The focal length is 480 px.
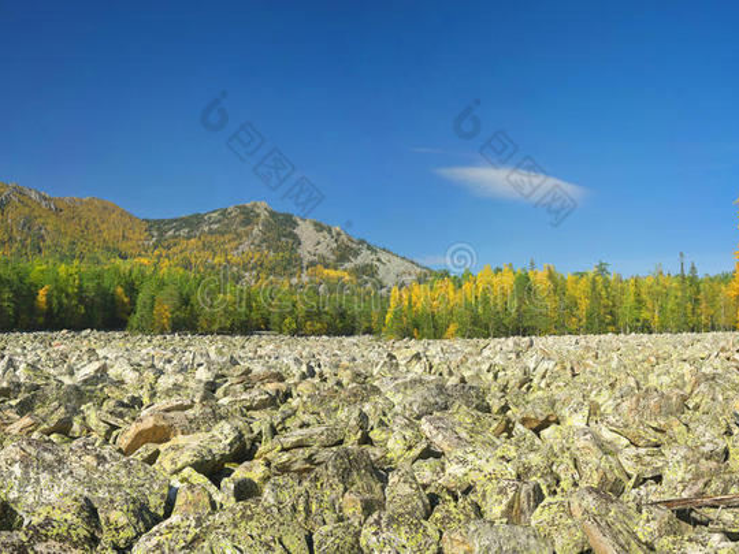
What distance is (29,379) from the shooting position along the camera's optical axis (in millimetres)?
16054

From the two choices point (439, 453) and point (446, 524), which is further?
point (439, 453)

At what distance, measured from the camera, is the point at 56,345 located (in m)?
49.3

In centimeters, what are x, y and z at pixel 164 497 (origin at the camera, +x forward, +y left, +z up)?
(685, 289, -313)

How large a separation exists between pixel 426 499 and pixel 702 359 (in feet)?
55.2

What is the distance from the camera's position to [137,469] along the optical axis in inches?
297

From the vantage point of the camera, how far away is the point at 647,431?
9.15 m

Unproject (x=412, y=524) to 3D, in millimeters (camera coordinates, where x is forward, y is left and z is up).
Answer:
(6071, -554, -3162)

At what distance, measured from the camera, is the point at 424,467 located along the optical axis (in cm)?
815

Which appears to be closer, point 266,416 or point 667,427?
point 667,427

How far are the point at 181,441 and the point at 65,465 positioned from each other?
1952mm

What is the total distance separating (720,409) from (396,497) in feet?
24.4

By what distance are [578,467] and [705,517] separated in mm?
1946

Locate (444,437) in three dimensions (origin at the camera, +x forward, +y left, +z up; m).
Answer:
(9.23, -1.45, -3.11)

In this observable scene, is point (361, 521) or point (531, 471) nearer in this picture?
point (361, 521)

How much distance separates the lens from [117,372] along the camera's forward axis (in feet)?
56.2

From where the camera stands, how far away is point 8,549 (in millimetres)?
5240

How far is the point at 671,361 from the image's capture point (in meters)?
18.6

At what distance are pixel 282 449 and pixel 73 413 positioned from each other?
223 inches

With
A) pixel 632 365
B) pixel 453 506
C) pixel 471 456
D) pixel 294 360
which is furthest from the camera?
pixel 294 360

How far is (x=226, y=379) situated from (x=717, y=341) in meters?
33.8

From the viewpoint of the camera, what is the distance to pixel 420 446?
8795 mm

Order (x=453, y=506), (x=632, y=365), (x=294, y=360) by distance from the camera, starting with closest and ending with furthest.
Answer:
(x=453, y=506) → (x=632, y=365) → (x=294, y=360)
